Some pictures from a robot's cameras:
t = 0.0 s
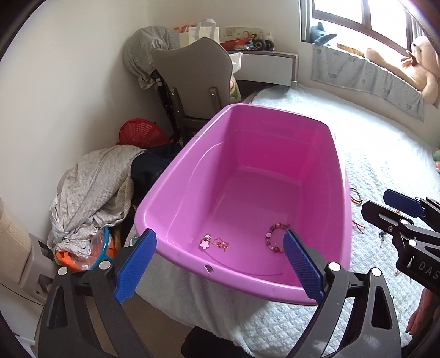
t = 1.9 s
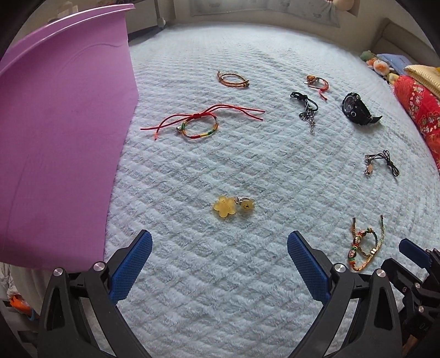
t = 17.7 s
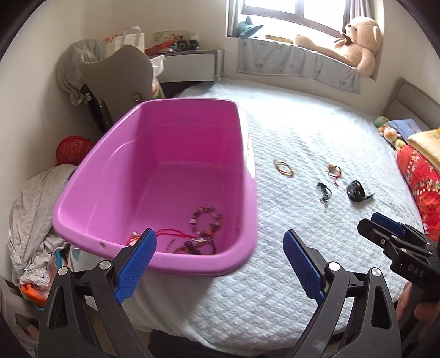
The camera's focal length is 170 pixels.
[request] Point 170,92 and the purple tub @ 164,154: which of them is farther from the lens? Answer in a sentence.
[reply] In terms of distance to the camera, between point 170,92 and the purple tub @ 164,154 the larger belongs to point 170,92.
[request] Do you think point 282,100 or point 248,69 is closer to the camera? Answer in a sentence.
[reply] Between point 282,100 and point 248,69, the one more in the foreground is point 282,100.
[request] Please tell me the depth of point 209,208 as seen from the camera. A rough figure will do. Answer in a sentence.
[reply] Looking through the camera, point 209,208 is about 377 millimetres away.
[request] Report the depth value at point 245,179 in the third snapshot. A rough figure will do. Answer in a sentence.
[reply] The picture puts point 245,179 in the third snapshot at a depth of 184 millimetres.
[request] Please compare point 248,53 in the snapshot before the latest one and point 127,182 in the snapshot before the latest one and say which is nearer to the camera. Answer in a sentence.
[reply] When point 248,53 in the snapshot before the latest one and point 127,182 in the snapshot before the latest one are compared by distance to the camera, the closer is point 127,182 in the snapshot before the latest one.
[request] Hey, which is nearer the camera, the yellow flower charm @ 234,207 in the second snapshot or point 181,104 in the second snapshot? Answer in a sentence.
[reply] Out of the yellow flower charm @ 234,207 in the second snapshot and point 181,104 in the second snapshot, closest to the camera is the yellow flower charm @ 234,207 in the second snapshot.
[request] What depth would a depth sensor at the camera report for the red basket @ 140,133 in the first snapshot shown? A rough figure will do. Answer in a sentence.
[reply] Looking through the camera, the red basket @ 140,133 in the first snapshot shown is about 893 millimetres away.
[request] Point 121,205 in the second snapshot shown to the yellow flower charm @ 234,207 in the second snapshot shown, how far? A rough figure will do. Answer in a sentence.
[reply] The Euclidean distance from point 121,205 in the second snapshot shown to the yellow flower charm @ 234,207 in the second snapshot shown measures 121 millimetres.
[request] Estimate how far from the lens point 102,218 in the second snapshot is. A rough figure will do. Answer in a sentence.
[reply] Along the camera's viewing axis, point 102,218 in the second snapshot is 141 millimetres out.
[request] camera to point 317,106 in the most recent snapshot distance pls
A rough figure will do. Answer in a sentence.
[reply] Relative to the camera, point 317,106 in the most recent snapshot sits at a depth of 927 millimetres.
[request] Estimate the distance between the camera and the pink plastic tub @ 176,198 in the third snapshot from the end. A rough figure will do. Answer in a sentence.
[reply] The pink plastic tub @ 176,198 in the third snapshot from the end appears at a camera distance of 250 millimetres.
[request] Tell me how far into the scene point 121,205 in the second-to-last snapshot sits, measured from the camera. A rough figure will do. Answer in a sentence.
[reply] Relative to the camera, point 121,205 in the second-to-last snapshot sits at a depth of 161 millimetres.
